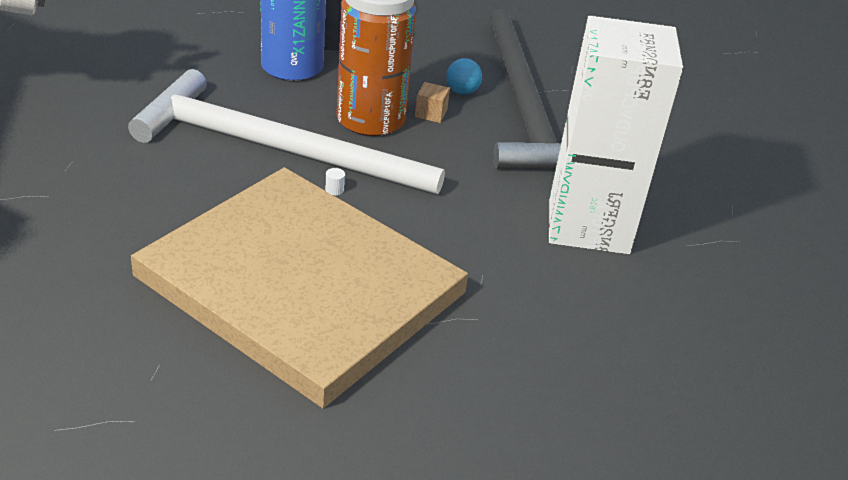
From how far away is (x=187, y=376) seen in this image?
0.797 metres

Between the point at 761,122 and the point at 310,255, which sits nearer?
the point at 310,255

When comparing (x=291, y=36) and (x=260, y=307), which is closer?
(x=260, y=307)

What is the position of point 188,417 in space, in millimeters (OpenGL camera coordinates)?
(-175, -132, -765)

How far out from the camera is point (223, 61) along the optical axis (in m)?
1.169

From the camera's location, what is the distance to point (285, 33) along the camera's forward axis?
1105mm

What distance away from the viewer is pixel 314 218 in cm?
92.5

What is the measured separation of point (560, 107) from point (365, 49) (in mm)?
261

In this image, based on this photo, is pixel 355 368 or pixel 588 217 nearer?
pixel 355 368

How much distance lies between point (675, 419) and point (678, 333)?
10.1 cm

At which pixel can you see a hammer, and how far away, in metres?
[527,103], 1.114 metres

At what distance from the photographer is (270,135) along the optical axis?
40.48 inches

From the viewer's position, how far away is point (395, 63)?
40.34 inches

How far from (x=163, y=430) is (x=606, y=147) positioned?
1.426 ft

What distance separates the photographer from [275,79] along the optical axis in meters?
1.149

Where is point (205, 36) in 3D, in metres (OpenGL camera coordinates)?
(-0.256, 0.238, -1.209)

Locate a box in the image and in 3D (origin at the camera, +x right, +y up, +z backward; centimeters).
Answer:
(613, 133), at (16.2, 9.1, -88.4)

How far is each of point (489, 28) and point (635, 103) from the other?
46.2 cm

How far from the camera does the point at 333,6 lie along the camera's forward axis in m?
1.176
